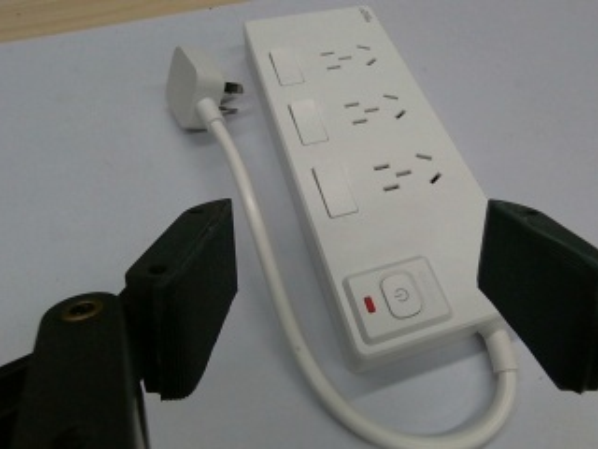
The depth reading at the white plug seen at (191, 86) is 21.8cm.
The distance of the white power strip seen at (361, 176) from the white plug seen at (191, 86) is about 10.2cm.
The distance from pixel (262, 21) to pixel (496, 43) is 17.0cm.
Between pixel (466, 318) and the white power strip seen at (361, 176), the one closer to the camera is pixel (466, 318).
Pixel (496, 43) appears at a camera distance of 28.6cm.
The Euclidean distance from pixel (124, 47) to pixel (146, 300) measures 26.3cm.
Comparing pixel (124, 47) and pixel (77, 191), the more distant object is pixel (124, 47).
